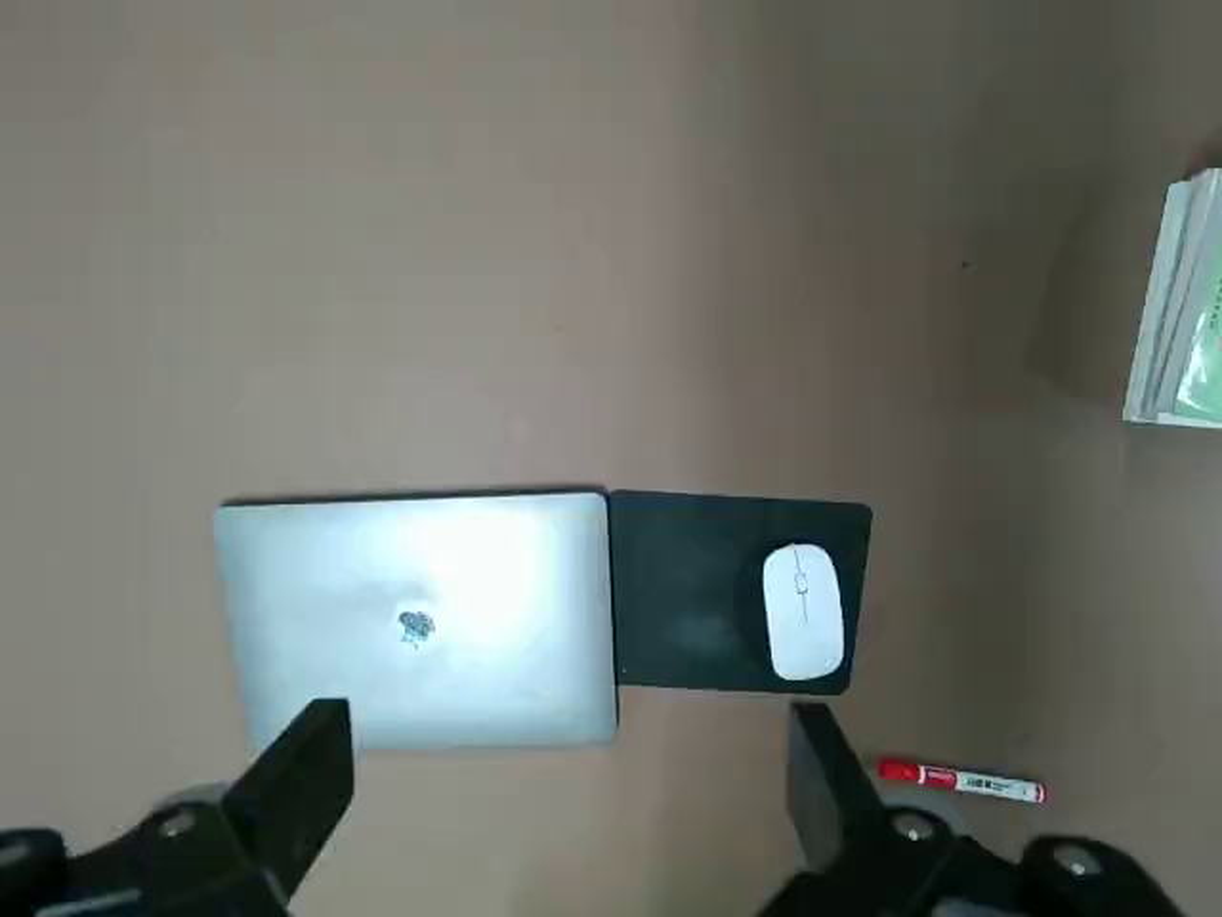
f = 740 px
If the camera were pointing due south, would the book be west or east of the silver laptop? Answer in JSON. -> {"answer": "west"}
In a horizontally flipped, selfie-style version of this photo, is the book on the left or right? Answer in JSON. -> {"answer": "left"}
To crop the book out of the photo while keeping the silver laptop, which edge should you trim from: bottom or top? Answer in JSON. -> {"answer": "top"}
